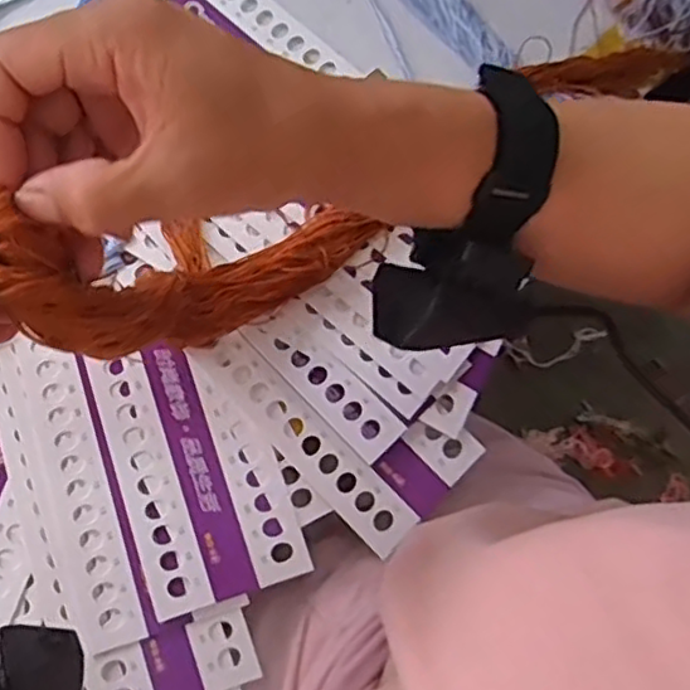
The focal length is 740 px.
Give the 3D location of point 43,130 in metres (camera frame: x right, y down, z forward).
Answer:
(-0.104, -0.074, 0.236)

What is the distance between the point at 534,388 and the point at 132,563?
2.935 feet

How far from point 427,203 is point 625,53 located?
285mm

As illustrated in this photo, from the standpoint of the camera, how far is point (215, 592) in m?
0.378

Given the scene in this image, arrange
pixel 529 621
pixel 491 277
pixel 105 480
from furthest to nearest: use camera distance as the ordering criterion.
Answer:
pixel 105 480, pixel 491 277, pixel 529 621

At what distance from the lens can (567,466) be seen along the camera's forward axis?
118.6cm

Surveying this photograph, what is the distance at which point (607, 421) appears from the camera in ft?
3.896

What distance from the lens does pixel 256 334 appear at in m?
0.414

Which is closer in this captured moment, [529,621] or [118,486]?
[529,621]

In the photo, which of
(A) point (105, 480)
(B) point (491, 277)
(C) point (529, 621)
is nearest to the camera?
(C) point (529, 621)

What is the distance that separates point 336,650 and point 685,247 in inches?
9.49

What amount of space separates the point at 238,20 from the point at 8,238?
30.3 cm

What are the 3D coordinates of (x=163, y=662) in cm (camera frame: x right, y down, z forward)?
(-9.3, 15.9, 36.2)

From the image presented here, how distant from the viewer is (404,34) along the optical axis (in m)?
0.491

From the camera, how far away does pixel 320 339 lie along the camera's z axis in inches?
16.59

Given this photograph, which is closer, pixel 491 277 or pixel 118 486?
pixel 491 277

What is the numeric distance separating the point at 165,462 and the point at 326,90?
0.223 m

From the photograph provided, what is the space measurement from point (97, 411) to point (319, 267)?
0.145m

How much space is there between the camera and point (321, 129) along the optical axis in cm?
24.3

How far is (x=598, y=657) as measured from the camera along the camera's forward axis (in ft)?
0.751

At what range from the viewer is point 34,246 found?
0.226 m

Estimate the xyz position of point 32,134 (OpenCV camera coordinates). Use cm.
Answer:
(-10.7, -7.2, 23.3)
